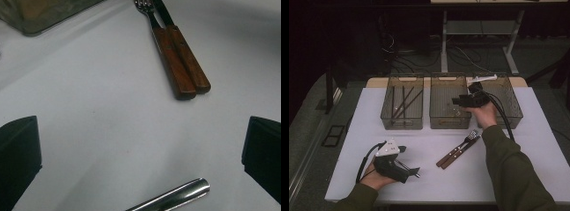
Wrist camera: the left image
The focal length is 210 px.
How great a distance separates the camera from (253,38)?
27.7cm

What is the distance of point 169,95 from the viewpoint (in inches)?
7.03

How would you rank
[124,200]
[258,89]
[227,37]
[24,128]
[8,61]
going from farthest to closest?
[227,37], [258,89], [8,61], [124,200], [24,128]

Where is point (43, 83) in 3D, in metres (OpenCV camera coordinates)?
(-0.077, -0.018, 0.160)

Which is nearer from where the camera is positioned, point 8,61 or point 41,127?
point 41,127

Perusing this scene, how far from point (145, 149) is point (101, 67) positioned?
0.282ft

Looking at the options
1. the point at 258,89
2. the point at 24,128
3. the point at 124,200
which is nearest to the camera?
the point at 24,128

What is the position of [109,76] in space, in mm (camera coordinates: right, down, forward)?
(-27, -25, 180)

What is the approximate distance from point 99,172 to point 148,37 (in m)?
0.160

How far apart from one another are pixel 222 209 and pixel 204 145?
4.2 cm

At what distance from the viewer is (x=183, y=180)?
5.20 inches

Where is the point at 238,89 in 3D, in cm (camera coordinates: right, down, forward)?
(9.0, -1.4, 20.2)

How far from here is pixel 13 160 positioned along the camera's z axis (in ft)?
0.215

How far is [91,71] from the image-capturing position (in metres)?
0.179

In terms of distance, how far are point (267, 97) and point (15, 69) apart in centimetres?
22.4

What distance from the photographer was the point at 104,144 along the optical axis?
13.7cm

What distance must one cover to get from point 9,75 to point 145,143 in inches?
4.70

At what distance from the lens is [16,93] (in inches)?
5.81

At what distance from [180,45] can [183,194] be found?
143 mm

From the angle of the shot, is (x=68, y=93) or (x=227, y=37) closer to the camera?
(x=68, y=93)

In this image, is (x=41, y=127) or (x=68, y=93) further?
(x=68, y=93)

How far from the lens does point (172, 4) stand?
30.1 cm

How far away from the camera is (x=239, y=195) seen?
0.439 feet
